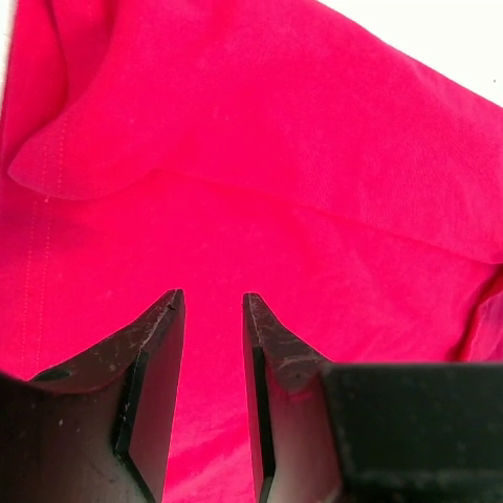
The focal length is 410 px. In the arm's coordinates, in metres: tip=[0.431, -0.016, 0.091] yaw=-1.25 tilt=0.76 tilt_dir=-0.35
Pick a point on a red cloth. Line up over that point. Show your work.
Red cloth: pixel (219, 151)
Where the gripper would land: (146, 251)
Offset right in the picture ≈ 0.037 m
Offset up in the picture ≈ 0.048 m
Picture right, in the arm's axes = (cos(yaw), sin(yaw)) = (cos(-1.25), sin(-1.25)) = (0.315, -0.949)
Picture up, in the arm's axes = (-sin(yaw), cos(yaw)) = (0.949, 0.315)
Move = offset right × picture right + offset up × picture up = 0.037 × (0.315, -0.949) + 0.048 × (0.949, 0.315) = (0.057, -0.020) m
Target = tip + move = (0.431, -0.016) + (0.057, -0.020) = (0.488, -0.036) m
Distance to move = √(0.057² + (-0.020)²) = 0.060 m
Lined up to begin with (within 0.02 m)? 0.060 ≥ 0.02, so no
